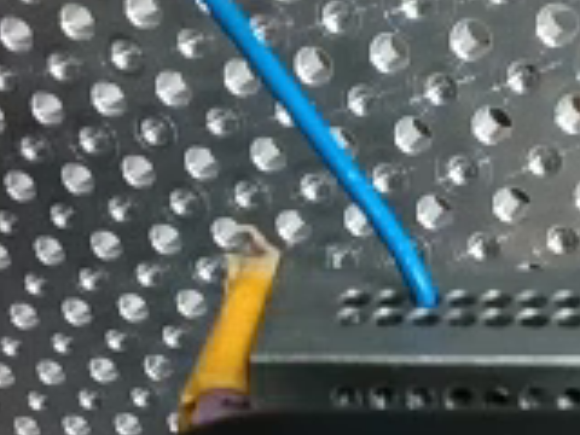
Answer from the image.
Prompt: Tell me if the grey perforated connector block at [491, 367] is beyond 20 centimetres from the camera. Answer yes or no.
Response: no

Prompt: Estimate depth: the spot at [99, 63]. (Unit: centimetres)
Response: 28.5 centimetres

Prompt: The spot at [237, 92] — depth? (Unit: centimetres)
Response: 27.1 centimetres

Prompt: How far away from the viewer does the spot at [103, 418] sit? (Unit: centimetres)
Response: 34.8 centimetres

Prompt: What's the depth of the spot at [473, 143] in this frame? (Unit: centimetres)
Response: 24.7 centimetres

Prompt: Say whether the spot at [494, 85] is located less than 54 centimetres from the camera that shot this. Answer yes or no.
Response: yes

